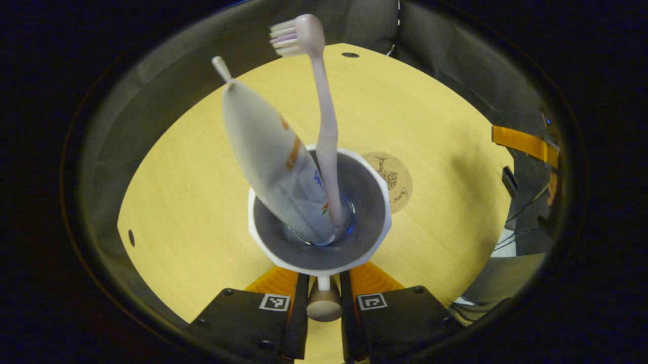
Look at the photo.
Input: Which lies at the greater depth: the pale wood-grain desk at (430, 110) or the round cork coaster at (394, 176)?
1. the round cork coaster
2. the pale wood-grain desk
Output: 2.
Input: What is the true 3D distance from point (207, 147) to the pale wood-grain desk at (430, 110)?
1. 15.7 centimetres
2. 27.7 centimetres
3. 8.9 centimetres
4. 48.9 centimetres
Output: 4.
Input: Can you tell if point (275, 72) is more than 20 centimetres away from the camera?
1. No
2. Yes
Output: 2.
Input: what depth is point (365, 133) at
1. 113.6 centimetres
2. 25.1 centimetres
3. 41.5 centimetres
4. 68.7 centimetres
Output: 2.
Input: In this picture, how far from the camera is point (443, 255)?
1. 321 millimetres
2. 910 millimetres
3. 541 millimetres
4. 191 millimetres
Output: 4.
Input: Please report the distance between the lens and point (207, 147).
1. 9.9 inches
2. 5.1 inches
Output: 1.
